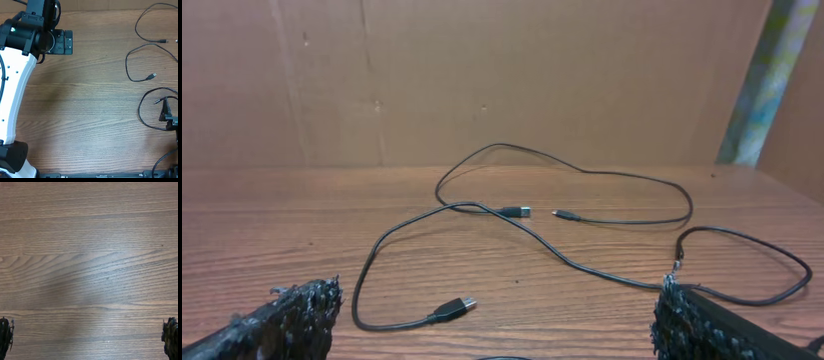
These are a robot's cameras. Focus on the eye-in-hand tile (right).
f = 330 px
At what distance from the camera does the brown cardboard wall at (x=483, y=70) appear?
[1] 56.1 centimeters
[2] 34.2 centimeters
1
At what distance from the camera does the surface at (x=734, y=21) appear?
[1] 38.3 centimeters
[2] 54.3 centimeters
2
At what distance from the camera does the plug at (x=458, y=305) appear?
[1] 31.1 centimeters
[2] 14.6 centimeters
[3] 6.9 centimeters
1
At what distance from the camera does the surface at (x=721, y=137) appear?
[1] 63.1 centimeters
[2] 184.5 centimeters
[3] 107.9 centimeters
1
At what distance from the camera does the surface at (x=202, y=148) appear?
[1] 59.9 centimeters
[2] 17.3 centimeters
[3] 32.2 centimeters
1
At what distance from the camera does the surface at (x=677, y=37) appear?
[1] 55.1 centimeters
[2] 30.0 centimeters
1
